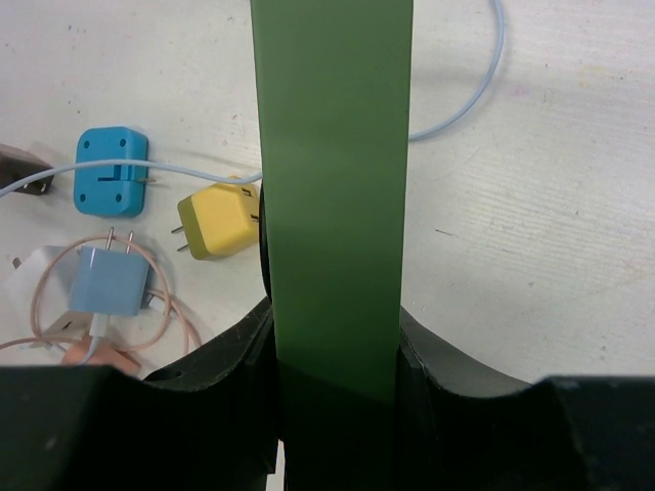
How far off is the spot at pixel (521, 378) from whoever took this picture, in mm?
208
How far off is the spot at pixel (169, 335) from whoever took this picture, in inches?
11.2
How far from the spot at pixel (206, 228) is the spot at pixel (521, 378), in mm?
196
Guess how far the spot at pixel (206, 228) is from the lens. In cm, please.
24.5
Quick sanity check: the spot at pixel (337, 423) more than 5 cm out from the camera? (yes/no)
yes
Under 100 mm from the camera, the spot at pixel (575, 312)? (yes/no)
no
